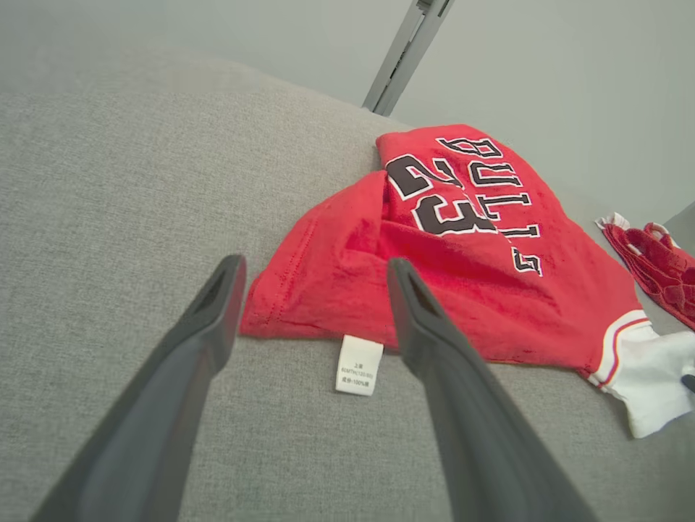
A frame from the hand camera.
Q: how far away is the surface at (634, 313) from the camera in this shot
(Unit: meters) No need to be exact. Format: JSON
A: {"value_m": 0.38}
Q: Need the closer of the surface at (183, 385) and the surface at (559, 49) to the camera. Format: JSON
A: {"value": "surface at (183, 385)"}
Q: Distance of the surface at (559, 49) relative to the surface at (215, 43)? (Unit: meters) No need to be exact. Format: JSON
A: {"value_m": 0.74}
